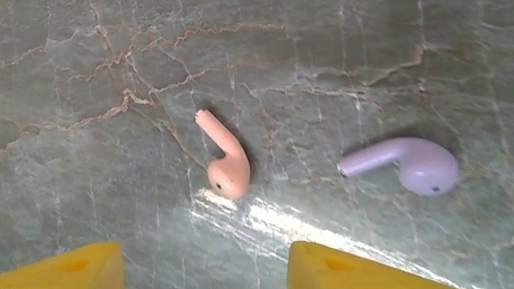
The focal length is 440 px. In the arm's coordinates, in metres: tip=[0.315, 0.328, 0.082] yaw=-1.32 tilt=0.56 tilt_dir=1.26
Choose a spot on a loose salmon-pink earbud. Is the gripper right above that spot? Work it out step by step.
Loose salmon-pink earbud: pixel (231, 177)
Spot straight below the gripper: (293, 173)
Gap right in the image ~ -0.018 m
Gap up in the image ~ -0.001 m
Image right, in the arm's axes = (cos(yaw), sin(yaw)) = (cos(-1.32), sin(-1.32)) = (0.248, -0.969)
Image up, in the arm's axes = (-sin(yaw), cos(yaw)) = (0.969, 0.248)
Move = gap right * image right + gap up * image up = -0.018 * (0.248, -0.969) + (-0.001) * (0.969, 0.248) = (-0.005, 0.017) m
Target = tip + move = (0.315, 0.328) + (-0.005, 0.017) = (0.310, 0.345) m
Distance to move = sqrt((-0.005)**2 + 0.017**2) = 0.018 m
Lined up (within 0.02 m)? 0.018 < 0.02, so yes
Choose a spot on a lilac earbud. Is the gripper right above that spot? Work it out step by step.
Lilac earbud: pixel (405, 163)
Spot straight below the gripper: (293, 173)
Gap right in the image ~ 0.035 m
Gap up in the image ~ 0.011 m
Image right, in the arm's axes = (cos(yaw), sin(yaw)) = (cos(-1.32), sin(-1.32)) = (0.248, -0.969)
Image up, in the arm's axes = (-sin(yaw), cos(yaw)) = (0.969, 0.248)
Move = gap right * image right + gap up * image up = 0.035 * (0.248, -0.969) + 0.011 * (0.969, 0.248) = (0.019, -0.031) m
Target = tip + move = (0.315, 0.328) + (0.019, -0.031) = (0.334, 0.297) m
Distance to move = sqrt(0.019**2 + (-0.031)**2) = 0.036 m
Lined up (within 0.02 m)? 0.036 >= 0.02, so no
